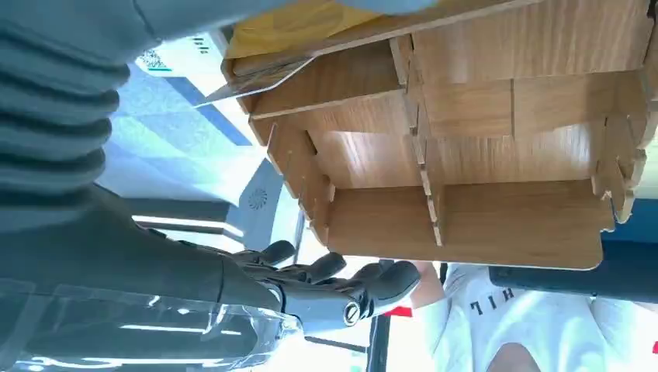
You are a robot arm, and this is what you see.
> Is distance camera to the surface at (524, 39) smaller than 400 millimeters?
Yep.
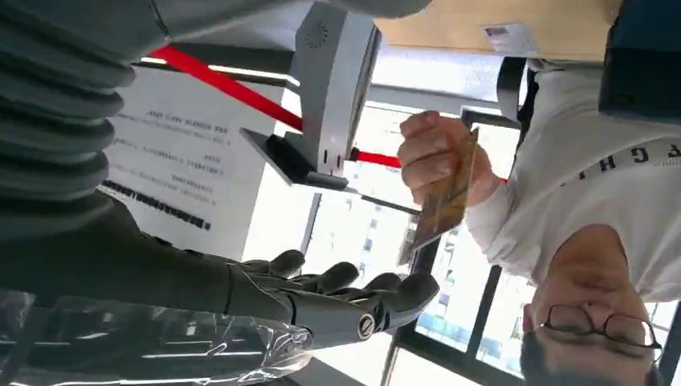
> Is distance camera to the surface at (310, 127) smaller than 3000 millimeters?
Yep.
